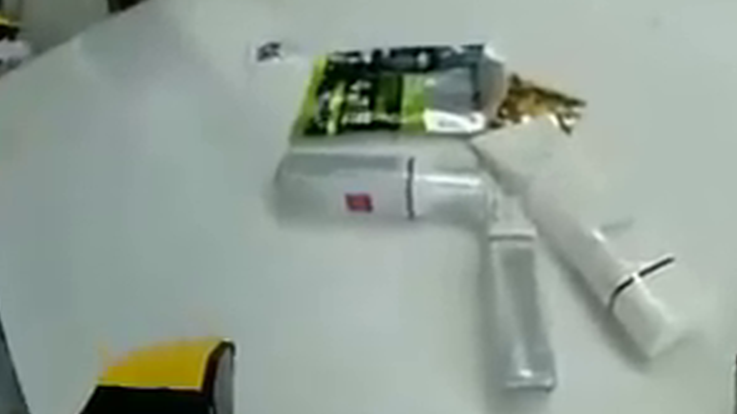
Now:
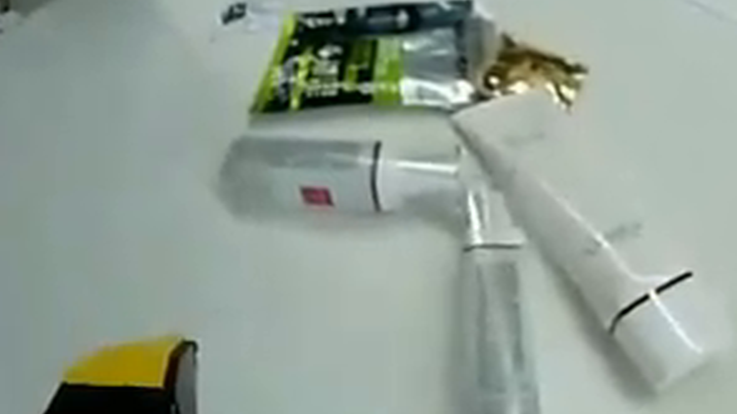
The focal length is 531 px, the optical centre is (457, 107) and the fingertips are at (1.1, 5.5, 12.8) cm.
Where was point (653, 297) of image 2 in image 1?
[637, 280]
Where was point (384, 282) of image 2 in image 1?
[417, 273]
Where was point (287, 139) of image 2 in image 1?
[330, 155]
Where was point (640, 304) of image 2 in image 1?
[632, 281]
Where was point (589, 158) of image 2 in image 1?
[588, 172]
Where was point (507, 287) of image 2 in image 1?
[523, 267]
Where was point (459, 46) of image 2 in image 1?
[474, 83]
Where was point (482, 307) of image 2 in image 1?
[504, 283]
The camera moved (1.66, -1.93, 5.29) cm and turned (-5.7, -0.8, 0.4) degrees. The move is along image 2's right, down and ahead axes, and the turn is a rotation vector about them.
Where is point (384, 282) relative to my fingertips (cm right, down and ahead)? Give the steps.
Match in image 1: (417, 273)
Lens distortion: small
Corrected for the turn = (417, 273) rotated by (5.7, 0.8, -0.4) degrees = (426, 217)
Shift in y = 217 − 282 = -65 px
Pixels from centre = 217 − 107 = 110 px
Depth = (focal length × move down − pixels from centre × move ahead) ÷ shift = (531 × (-1.93) − 110 × 5.29) ÷ (-65) = (-1024.83 − 581.9) ÷ (-65) = -1606.73 ÷ (-65) = 24.7 cm
Right of the camera ≈ -3.5 cm
Down from the camera ≈ 8.5 cm
Offset = (right, down, depth) − fingertips = (-3.5, 8.5, 24.7) − (1.1, 5.5, 12.8) = (-4.6, 3.0, 11.9) cm
Between the fingers? no
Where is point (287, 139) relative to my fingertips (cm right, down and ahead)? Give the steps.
Match in image 1: (330, 155)
Lens distortion: too large to triangulate
Depth ≈ 26.3 cm
Right of the camera ≈ -8.8 cm
Down from the camera ≈ 1.6 cm
Offset = (right, down, depth) − fingertips = (-8.8, 1.6, 26.3) − (1.1, 5.5, 12.8) = (-9.9, -3.9, 13.5) cm
Between the fingers? no
